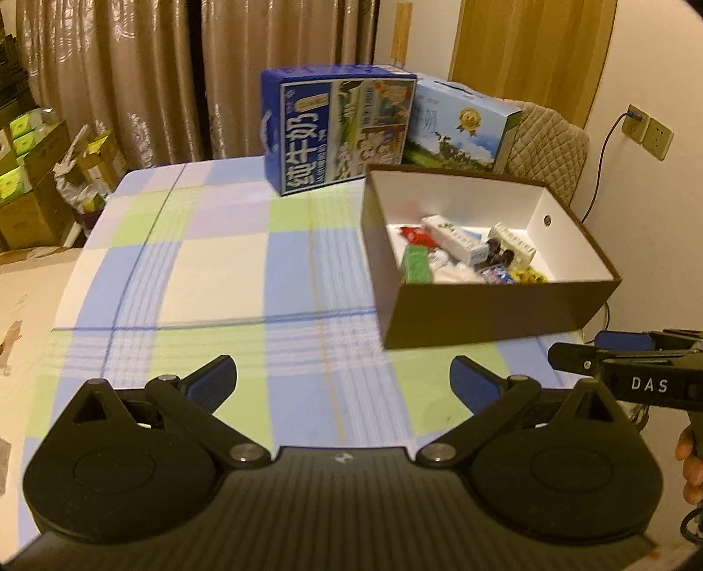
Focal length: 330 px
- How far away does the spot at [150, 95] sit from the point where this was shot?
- ~120.9 cm.
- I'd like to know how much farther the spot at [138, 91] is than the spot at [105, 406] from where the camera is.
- ~110.7 cm.
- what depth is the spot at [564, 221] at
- ~46.0 cm.
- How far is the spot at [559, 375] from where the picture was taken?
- ~36.3 cm.
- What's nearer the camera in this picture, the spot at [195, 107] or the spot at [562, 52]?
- The spot at [562, 52].
